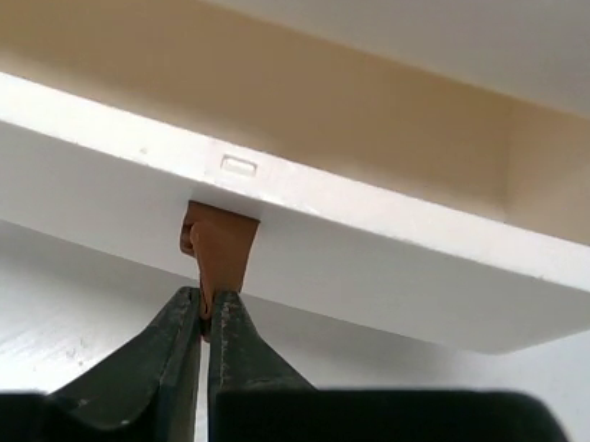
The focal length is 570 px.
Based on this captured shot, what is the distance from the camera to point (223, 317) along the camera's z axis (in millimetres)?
117

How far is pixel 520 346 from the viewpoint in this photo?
8.07 inches

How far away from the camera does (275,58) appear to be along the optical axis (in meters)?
0.248

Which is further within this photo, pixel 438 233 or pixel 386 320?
pixel 386 320

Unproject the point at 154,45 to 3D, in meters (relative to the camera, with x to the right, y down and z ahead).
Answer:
(-0.059, -0.074, 0.235)

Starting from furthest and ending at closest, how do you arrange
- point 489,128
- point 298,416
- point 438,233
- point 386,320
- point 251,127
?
point 489,128
point 251,127
point 386,320
point 438,233
point 298,416

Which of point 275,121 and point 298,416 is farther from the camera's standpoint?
point 275,121

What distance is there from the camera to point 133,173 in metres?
0.144

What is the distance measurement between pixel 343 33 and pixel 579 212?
0.105 meters

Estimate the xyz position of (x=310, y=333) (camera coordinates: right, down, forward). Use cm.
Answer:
(0.7, 5.7, 29.0)

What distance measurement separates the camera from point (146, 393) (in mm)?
77

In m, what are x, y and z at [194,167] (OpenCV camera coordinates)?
(-0.025, -0.013, 0.141)

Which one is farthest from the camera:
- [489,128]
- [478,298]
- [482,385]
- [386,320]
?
[482,385]

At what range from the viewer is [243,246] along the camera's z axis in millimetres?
153

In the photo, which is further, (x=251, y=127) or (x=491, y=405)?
(x=251, y=127)

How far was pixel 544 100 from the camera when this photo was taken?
174 mm

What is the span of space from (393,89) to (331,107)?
1.22 inches

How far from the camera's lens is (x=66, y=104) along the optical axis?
5.47 inches

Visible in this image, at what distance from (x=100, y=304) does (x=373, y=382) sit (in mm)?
142

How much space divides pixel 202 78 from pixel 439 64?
0.106 metres

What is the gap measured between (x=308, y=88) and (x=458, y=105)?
68mm

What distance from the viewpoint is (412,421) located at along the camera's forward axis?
0.112 ft

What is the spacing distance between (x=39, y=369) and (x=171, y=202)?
14.6cm
